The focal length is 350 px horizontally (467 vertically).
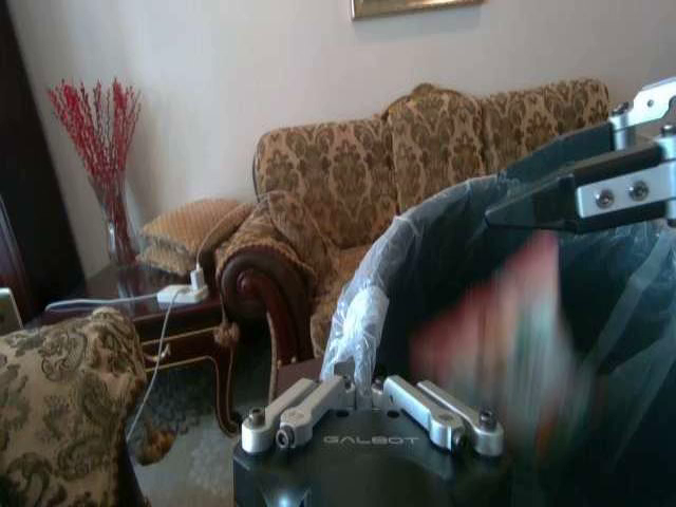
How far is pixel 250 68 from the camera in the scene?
2048mm

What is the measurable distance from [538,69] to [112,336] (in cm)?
260.7

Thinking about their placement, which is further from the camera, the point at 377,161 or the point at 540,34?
the point at 540,34

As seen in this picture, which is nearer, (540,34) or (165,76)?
(165,76)

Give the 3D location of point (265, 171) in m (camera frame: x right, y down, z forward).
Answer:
(-0.413, -0.338, 1.857)

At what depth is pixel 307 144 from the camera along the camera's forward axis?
1886 mm

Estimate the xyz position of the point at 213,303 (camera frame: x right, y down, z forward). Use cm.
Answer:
(-51.5, 14.8, 137.5)

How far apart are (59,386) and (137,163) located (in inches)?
60.63

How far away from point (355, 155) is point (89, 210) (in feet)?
5.337

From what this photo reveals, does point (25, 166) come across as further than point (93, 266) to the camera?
No

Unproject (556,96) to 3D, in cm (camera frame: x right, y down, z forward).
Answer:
(127.1, -70.2, 201.7)

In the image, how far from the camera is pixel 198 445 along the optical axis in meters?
1.474

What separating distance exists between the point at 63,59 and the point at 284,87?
1.220 metres

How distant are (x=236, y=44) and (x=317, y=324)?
4.649 feet

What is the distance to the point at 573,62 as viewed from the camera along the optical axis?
7.539 feet

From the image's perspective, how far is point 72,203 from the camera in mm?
2041

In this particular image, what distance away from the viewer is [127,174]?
2055 mm

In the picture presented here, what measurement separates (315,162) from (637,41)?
230.4 centimetres

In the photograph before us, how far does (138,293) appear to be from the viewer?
62.17 inches

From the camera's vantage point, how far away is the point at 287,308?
135.9cm

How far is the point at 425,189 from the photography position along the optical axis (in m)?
1.954
